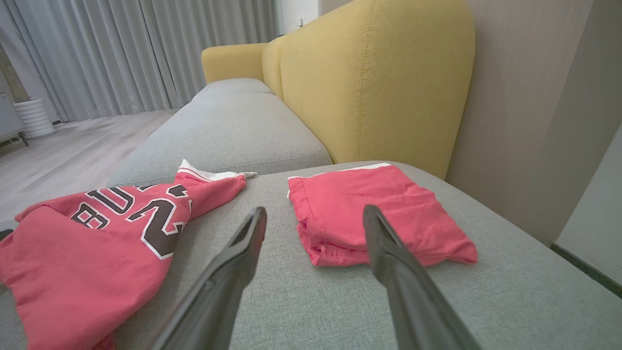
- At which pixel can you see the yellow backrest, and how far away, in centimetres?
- 369,73, 49.3 cm
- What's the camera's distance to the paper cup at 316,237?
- not found
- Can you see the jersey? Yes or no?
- yes
